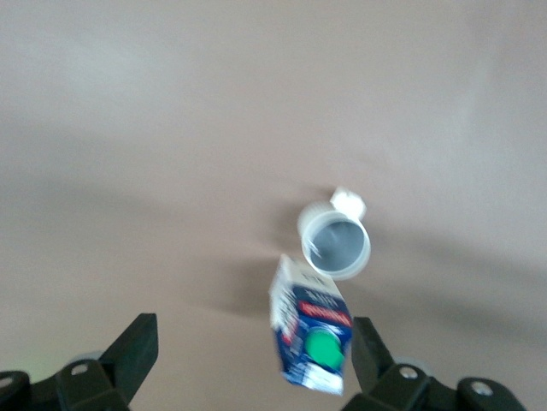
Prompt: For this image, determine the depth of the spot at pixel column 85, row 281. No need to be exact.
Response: Around 52 centimeters

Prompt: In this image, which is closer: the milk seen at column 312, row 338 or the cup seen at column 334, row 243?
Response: The milk

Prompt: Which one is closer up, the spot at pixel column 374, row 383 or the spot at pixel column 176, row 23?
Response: The spot at pixel column 374, row 383

